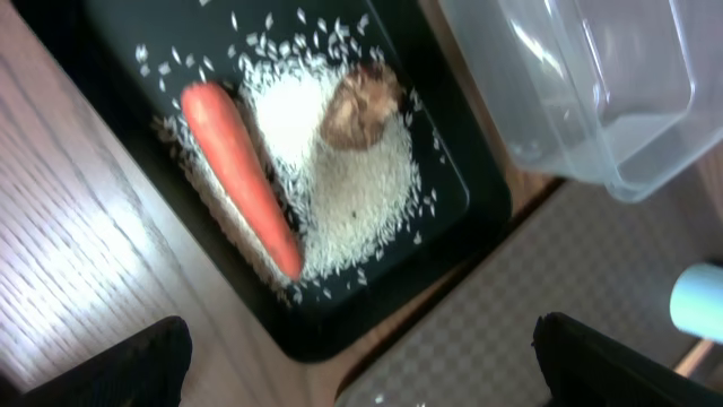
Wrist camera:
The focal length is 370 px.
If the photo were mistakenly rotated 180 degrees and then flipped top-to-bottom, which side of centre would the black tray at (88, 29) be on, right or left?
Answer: Right.
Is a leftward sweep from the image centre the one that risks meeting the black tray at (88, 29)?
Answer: Yes.
